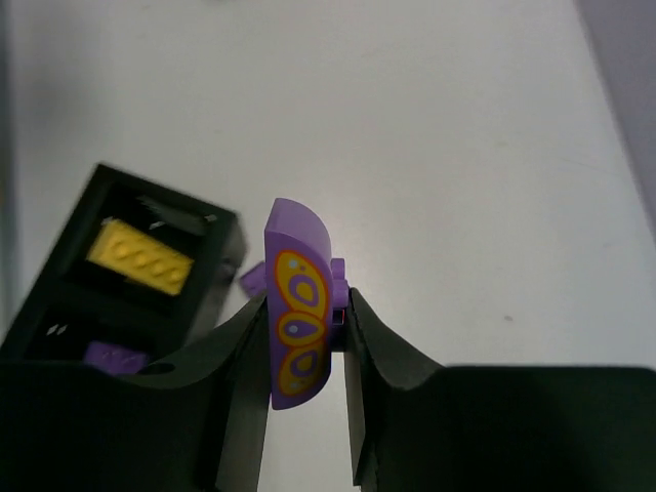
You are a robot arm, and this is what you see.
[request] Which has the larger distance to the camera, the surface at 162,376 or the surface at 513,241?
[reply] surface at 513,241
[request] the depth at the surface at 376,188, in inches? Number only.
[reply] 17.7
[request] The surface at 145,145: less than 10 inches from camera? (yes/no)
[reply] No
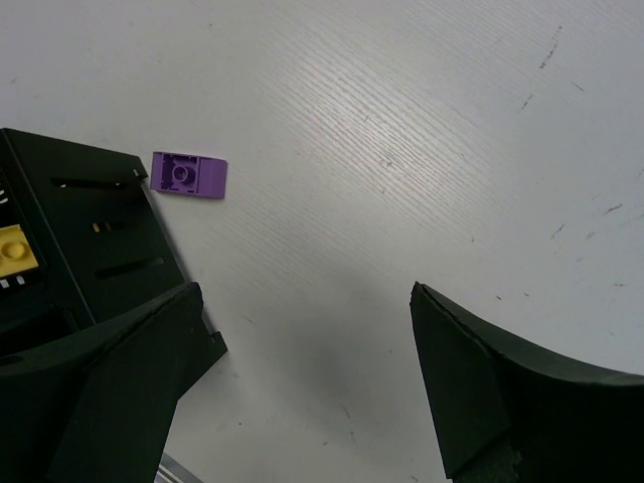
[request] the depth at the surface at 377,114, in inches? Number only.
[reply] 12.5
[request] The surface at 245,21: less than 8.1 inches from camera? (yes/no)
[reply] No
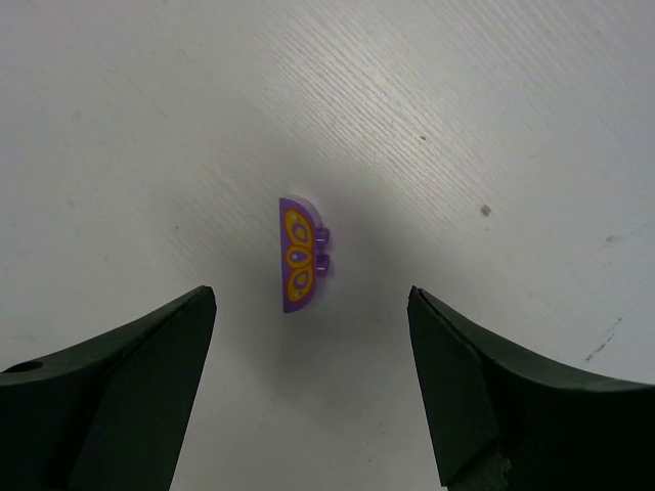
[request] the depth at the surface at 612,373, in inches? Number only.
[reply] 9.6
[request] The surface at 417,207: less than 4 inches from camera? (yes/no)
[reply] No
